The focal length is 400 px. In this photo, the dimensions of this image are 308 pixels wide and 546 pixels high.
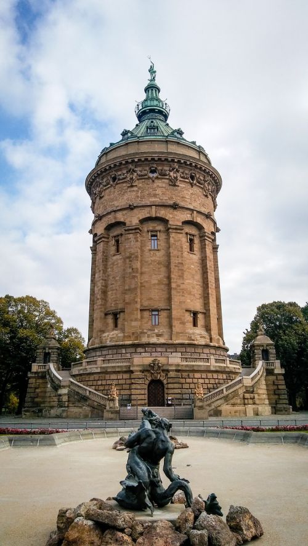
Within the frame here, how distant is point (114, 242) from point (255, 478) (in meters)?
32.1

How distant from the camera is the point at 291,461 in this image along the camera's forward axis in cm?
1201

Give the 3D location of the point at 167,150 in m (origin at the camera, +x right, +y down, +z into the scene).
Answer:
(1.41, -12.40, 40.38)

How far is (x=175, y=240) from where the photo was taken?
38375 millimetres

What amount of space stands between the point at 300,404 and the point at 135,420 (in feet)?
149

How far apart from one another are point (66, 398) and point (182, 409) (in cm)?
902

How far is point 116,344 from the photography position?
3547 centimetres

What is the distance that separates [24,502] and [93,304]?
34444 millimetres

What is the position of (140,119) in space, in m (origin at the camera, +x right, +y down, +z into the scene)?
(-1.93, -21.42, 55.50)

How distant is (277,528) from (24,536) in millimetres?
3971

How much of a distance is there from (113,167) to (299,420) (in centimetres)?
2923

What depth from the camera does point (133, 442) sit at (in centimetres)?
718

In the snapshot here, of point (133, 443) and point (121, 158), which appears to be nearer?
point (133, 443)

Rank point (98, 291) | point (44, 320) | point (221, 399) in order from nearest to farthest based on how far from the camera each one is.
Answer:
point (221, 399) → point (98, 291) → point (44, 320)

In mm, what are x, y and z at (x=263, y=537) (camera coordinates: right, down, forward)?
(1650, 4003, 6012)

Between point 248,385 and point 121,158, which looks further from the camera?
point 121,158

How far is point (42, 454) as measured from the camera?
13.9 meters

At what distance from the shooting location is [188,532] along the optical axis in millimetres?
5562

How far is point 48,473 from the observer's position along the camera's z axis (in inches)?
421

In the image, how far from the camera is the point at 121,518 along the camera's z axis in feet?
18.4

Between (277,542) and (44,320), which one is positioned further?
(44,320)

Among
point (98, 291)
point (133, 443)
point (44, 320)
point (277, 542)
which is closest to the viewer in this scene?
point (277, 542)

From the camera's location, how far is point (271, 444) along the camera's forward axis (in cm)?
1538
